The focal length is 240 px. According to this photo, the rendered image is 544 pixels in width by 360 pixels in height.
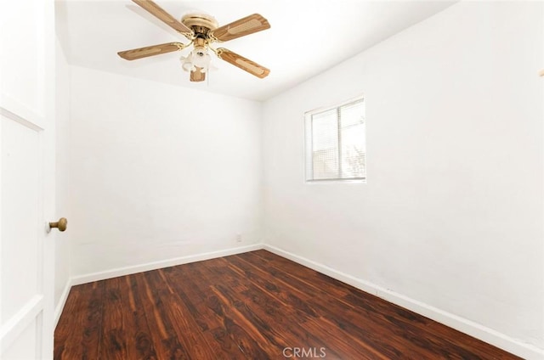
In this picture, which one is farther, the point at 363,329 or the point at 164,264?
the point at 164,264

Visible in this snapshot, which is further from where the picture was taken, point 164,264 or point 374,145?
point 164,264

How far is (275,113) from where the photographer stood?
3.77 metres

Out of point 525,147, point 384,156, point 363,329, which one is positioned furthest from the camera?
point 384,156

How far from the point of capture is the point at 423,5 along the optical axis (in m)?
1.82

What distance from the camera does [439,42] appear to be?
1.88 metres

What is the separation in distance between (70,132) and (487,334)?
4.14 metres

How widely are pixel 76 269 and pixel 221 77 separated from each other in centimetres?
281

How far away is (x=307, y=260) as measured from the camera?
3.15 meters

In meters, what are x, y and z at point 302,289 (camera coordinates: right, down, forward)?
(0.31, 1.13, 2.44)

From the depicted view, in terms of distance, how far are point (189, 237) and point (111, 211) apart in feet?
3.30

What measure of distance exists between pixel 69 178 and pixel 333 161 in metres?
2.99

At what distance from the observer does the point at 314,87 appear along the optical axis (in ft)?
10.1

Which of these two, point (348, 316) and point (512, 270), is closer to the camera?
point (512, 270)

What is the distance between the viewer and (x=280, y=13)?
188 centimetres

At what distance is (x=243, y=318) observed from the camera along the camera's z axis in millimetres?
1929

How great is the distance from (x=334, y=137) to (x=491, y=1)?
1649 mm

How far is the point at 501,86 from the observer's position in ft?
5.20

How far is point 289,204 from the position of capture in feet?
11.5

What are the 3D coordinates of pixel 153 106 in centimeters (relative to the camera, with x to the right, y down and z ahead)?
(-155, -96, 310)

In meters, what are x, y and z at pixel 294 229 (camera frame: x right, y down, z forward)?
(0.32, 0.71, 3.40)

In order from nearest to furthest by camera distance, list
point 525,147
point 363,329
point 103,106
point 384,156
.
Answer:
point 525,147, point 363,329, point 384,156, point 103,106

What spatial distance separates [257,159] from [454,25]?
2.86 m
